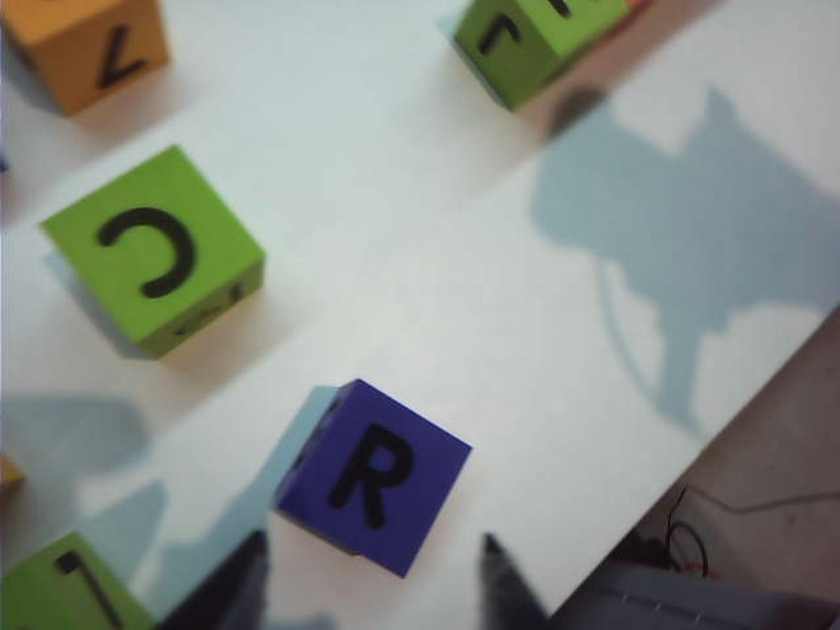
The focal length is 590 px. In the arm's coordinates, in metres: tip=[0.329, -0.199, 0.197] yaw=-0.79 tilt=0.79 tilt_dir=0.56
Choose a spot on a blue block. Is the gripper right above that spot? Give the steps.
Blue block: at (372, 478)
Spot straight below the gripper: (328, 512)
Gap right in the image: about 0.014 m
Gap up in the image: about 0.011 m
Image right, in the arm's axes = (cos(yaw), sin(yaw)) = (cos(-0.79), sin(-0.79)) = (0.704, -0.710)
Image up, in the arm's axes = (-sin(yaw), cos(yaw)) = (0.710, 0.704)
Move = gap right * image right + gap up * image up = 0.014 * (0.704, -0.710) + 0.011 * (0.710, 0.704) = (0.018, -0.002) m
Goal = tip + move = (0.329, -0.199) + (0.018, -0.002) = (0.347, -0.201) m
Length of the move = sqrt(0.018^2 + (-0.002)^2) = 0.018 m
Lined up (within 0.02 m)? 0.018 < 0.02, so yes
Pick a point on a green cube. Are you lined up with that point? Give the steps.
Green cube: at (62, 587)
Spot straight below the gripper: (328, 512)
Gap right in the image: about -0.078 m
Gap up in the image: about -0.024 m
Image right, in the arm's axes = (cos(yaw), sin(yaw)) = (cos(-0.79), sin(-0.79)) = (0.704, -0.710)
Image up, in the arm's axes = (-sin(yaw), cos(yaw)) = (0.710, 0.704)
Move = gap right * image right + gap up * image up = -0.078 * (0.704, -0.710) + (-0.024) * (0.710, 0.704) = (-0.072, 0.038) m
Goal = tip + move = (0.329, -0.199) + (-0.072, 0.038) = (0.257, -0.161) m
Length of the move = sqrt((-0.072)^2 + 0.038^2) = 0.081 m
Lined up (within 0.02 m)? 0.081 >= 0.02, so no
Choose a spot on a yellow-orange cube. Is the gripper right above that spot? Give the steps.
Yellow-orange cube: at (85, 46)
Spot straight below the gripper: (328, 512)
Gap right in the image: about -0.099 m
Gap up in the image: about 0.161 m
Image right, in the arm's axes = (cos(yaw), sin(yaw)) = (cos(-0.79), sin(-0.79)) = (0.704, -0.710)
Image up, in the arm's axes = (-sin(yaw), cos(yaw)) = (0.710, 0.704)
Move = gap right * image right + gap up * image up = -0.099 * (0.704, -0.710) + 0.161 * (0.710, 0.704) = (0.045, 0.184) m
Goal = tip + move = (0.329, -0.199) + (0.045, 0.184) = (0.374, -0.015) m
Length of the move = sqrt(0.045^2 + 0.184^2) = 0.189 m
Lined up (within 0.02 m)? 0.189 >= 0.02, so no
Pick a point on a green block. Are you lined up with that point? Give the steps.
Green block: at (152, 242)
Spot straight below the gripper: (328, 512)
Gap right in the image: about -0.065 m
Gap up in the image: about 0.085 m
Image right, in the arm's axes = (cos(yaw), sin(yaw)) = (cos(-0.79), sin(-0.79)) = (0.704, -0.710)
Image up, in the arm's axes = (-sin(yaw), cos(yaw)) = (0.710, 0.704)
Move = gap right * image right + gap up * image up = -0.065 * (0.704, -0.710) + 0.085 * (0.710, 0.704) = (0.015, 0.106) m
Goal = tip + move = (0.329, -0.199) + (0.015, 0.106) = (0.344, -0.093) m
Length of the move = sqrt(0.015^2 + 0.106^2) = 0.107 m
Lined up (within 0.02 m)? 0.107 >= 0.02, so no
